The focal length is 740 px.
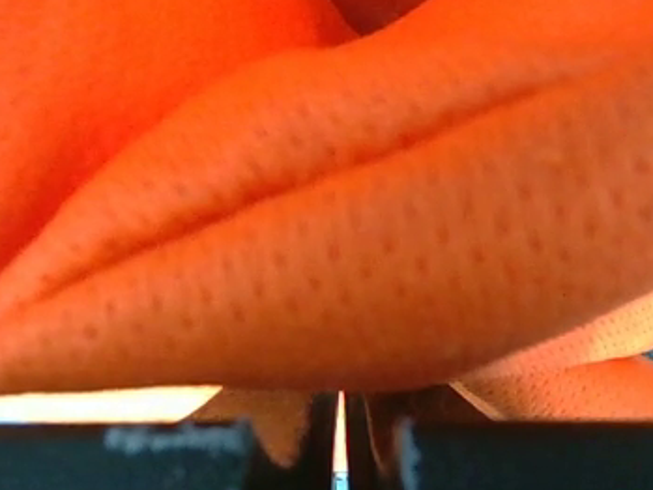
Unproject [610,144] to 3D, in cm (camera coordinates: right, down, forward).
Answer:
(2.6, -0.9, 6.4)

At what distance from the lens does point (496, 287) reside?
0.07 metres

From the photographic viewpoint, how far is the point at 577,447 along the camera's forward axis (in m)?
0.03

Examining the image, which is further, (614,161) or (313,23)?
(313,23)

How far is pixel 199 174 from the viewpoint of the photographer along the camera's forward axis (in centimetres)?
7.4

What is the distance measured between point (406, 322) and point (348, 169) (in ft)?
0.05

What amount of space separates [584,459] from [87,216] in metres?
0.06

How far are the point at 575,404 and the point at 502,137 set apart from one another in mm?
61

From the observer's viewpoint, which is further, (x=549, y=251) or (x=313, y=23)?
(x=313, y=23)

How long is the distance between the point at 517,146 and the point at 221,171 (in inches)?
1.14

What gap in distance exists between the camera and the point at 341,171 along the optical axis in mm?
72

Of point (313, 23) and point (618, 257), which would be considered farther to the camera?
point (313, 23)

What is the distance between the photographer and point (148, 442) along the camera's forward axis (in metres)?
0.04

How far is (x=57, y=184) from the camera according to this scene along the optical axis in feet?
0.27

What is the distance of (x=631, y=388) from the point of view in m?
0.12

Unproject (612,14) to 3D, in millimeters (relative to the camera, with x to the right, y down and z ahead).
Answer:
(27, -22, 67)

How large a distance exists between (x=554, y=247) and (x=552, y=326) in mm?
11

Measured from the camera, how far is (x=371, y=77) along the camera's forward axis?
71 millimetres

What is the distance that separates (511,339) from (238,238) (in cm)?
3.0

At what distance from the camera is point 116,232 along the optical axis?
7.7cm

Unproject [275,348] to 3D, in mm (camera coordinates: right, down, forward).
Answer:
(-5, 11, 76)
